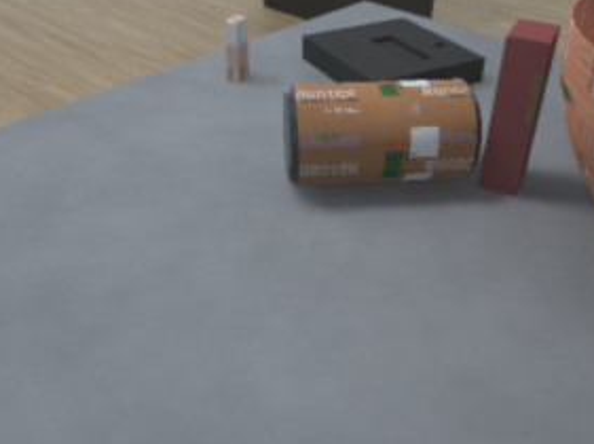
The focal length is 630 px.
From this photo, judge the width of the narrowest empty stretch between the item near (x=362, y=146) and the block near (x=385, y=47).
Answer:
Roughly 67mm.
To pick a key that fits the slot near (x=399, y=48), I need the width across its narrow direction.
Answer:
Roughly 25mm.
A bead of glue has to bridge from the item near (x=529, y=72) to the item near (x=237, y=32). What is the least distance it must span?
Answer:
Roughly 231mm.
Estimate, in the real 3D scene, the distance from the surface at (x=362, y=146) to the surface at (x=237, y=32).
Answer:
Roughly 203mm.
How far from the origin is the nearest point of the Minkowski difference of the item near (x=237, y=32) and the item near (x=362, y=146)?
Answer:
Roughly 127mm.
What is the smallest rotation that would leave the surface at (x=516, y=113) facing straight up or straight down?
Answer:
Roughly 90 deg.
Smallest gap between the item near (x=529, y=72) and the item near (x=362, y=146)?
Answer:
Roughly 5mm.
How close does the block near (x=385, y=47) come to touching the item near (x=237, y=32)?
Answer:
Roughly 64mm.
